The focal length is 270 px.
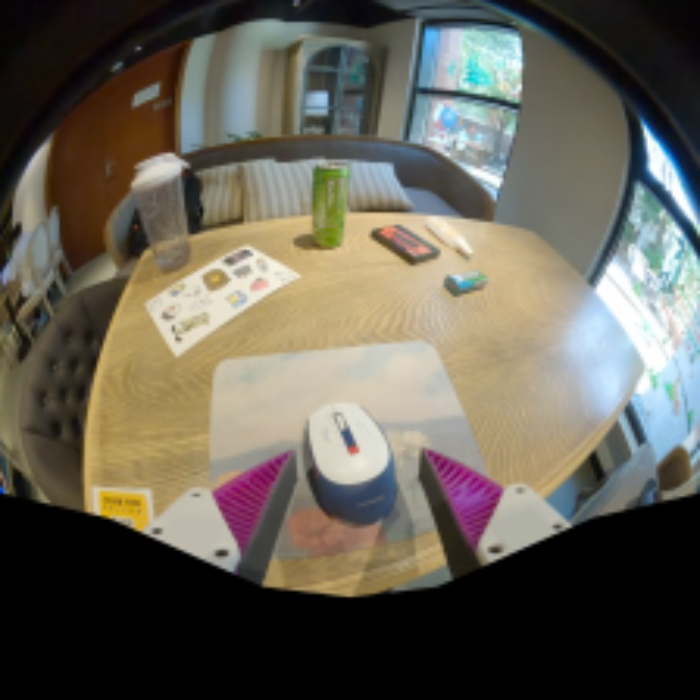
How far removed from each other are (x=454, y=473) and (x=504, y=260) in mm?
562

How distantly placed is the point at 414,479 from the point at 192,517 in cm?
19.7

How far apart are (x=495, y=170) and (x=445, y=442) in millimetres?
1882

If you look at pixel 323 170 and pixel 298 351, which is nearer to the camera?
pixel 298 351

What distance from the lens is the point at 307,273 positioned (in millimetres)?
405

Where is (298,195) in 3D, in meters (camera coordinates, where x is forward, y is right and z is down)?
(1.033, -0.225, -0.666)

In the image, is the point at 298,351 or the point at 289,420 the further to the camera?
the point at 298,351

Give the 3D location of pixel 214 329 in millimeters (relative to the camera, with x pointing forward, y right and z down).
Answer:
(317, -174, -25)

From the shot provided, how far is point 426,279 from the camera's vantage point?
423 mm

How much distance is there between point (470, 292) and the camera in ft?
1.36

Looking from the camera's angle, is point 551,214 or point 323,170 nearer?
point 323,170

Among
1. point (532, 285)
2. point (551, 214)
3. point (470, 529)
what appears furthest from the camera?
point (551, 214)

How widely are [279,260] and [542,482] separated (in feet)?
1.60

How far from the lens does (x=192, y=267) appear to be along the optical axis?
40.6 centimetres

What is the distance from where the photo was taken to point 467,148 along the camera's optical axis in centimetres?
143.6

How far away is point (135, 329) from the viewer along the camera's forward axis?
0.31m

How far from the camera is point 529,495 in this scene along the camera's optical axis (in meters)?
0.08

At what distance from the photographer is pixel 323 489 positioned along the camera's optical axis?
188 mm

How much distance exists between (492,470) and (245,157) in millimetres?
1625

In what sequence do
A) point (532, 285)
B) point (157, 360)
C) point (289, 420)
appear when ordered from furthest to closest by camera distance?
point (532, 285), point (157, 360), point (289, 420)

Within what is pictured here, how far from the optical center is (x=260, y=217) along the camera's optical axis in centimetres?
97.9

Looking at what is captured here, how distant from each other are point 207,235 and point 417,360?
0.48 m

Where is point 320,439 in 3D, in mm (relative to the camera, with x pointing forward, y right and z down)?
(209, -24, 71)
